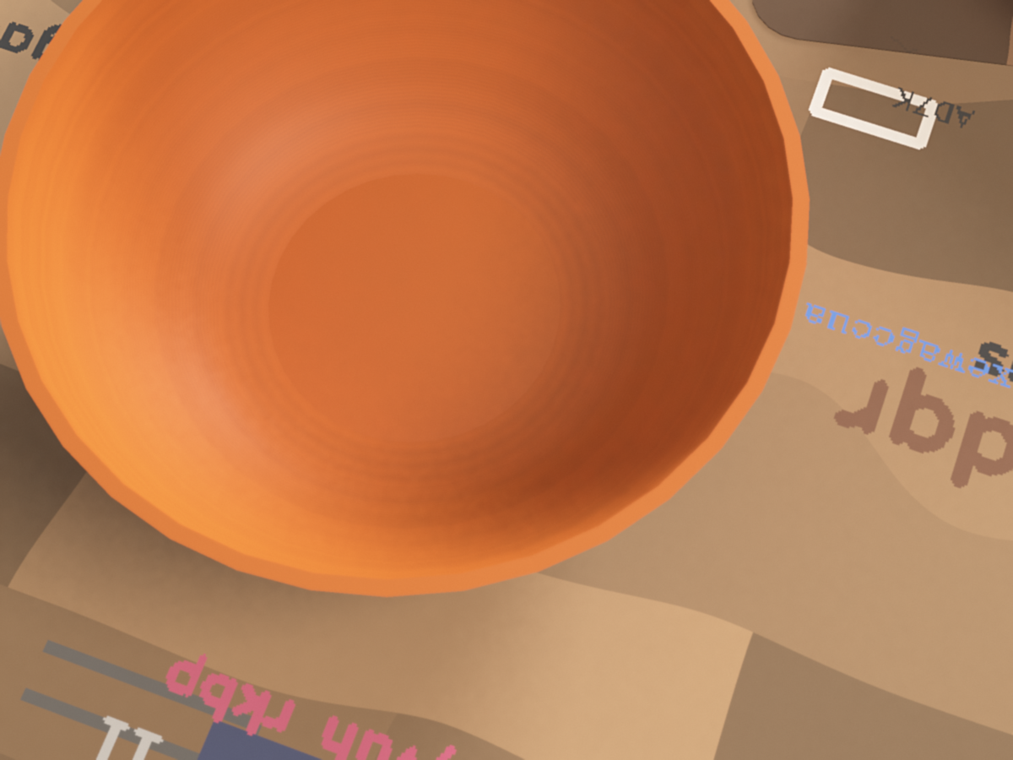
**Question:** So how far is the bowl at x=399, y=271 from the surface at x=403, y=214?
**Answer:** 0.5 inches.

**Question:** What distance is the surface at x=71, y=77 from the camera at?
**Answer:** 14.6 inches.

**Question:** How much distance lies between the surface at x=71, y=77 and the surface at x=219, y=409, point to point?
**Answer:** 2.8 inches.

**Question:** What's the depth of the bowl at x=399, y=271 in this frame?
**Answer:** 15.8 inches.

